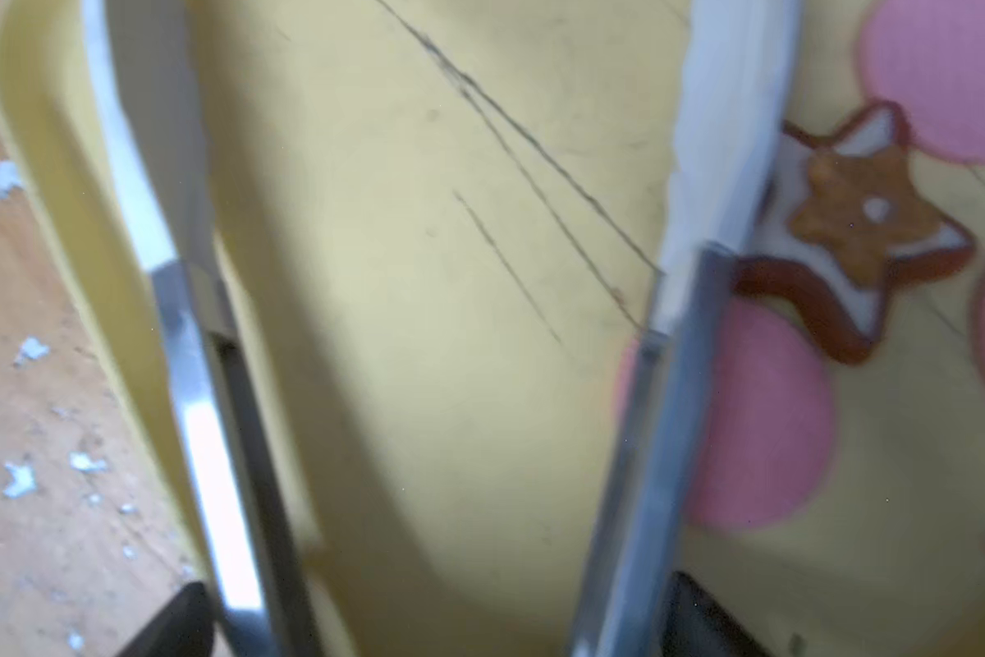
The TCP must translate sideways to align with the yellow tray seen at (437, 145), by 0.2 cm to the right.
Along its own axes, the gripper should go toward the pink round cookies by 11.9 cm to the right and 7.6 cm up.
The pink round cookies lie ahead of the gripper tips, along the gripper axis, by 7.0 cm.
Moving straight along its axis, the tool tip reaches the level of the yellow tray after 6.3 cm.
